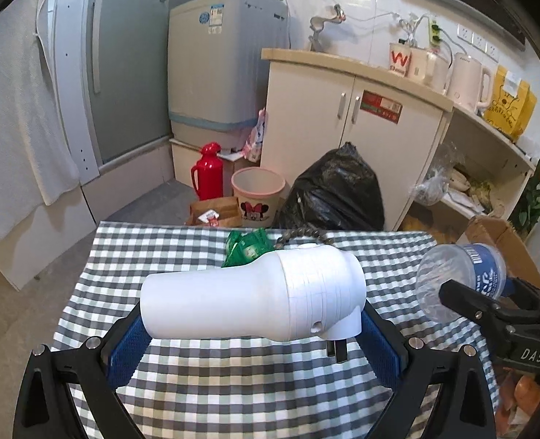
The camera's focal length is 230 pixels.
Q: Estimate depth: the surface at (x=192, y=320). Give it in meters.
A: 0.081 m
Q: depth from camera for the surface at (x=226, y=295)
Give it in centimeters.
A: 8.5 cm
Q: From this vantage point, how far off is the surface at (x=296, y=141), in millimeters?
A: 899 mm
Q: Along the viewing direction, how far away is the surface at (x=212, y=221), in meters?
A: 0.714 m
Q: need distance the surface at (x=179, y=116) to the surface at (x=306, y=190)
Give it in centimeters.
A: 75.6 cm
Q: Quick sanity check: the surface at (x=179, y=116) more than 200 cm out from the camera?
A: no
